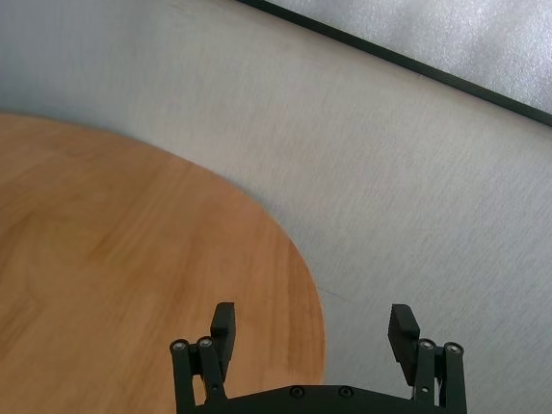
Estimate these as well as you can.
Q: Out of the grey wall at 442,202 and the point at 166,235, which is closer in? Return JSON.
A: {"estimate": "point at 166,235"}
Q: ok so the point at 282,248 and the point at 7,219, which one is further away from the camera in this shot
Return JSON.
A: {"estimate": "point at 282,248"}
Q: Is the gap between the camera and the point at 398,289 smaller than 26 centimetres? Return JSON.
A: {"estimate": false}
